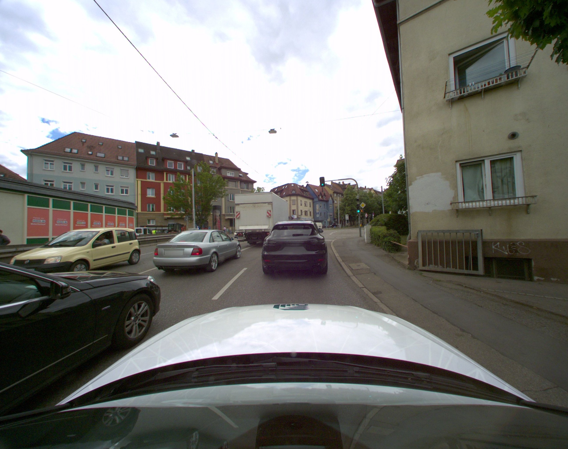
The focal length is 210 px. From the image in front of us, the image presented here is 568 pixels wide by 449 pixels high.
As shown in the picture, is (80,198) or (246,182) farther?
(246,182)

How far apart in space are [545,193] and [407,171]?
2887 millimetres

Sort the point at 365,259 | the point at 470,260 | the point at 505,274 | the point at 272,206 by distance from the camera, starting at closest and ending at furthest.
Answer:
the point at 505,274 → the point at 470,260 → the point at 365,259 → the point at 272,206

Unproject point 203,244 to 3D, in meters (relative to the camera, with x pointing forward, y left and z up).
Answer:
(6.58, 2.62, -0.66)

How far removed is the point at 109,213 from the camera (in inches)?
636

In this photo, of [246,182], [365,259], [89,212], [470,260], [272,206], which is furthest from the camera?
[246,182]

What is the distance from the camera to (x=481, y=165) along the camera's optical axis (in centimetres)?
553

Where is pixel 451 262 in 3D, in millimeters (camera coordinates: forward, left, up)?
(5689, -4386, -1039)

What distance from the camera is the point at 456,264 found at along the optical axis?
5581 millimetres

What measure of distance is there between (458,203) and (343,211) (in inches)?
2374

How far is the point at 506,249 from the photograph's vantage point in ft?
16.8

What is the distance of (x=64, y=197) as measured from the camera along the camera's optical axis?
12.8 metres

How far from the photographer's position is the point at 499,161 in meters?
5.38

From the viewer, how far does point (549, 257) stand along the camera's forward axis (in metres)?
4.74

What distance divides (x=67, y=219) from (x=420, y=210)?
1859cm

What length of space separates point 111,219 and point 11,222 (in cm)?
601

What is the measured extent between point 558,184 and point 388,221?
35.1 feet

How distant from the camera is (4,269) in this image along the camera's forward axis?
5.30ft

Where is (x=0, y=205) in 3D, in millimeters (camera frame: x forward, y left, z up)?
(9946, 13463, 822)

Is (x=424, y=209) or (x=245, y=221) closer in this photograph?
(x=424, y=209)

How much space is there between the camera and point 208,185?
28.0 metres

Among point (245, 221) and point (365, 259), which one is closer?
point (365, 259)

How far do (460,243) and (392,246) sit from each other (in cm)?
298
